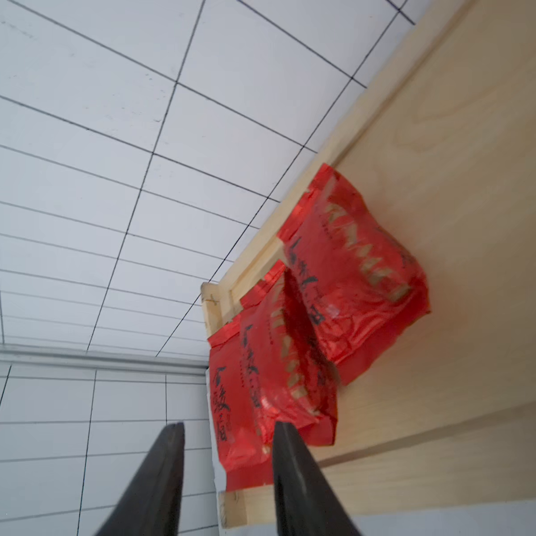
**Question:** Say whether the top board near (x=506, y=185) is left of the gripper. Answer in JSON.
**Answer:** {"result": false}

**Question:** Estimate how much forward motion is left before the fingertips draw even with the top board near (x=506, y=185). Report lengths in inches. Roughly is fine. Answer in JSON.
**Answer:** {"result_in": 2}

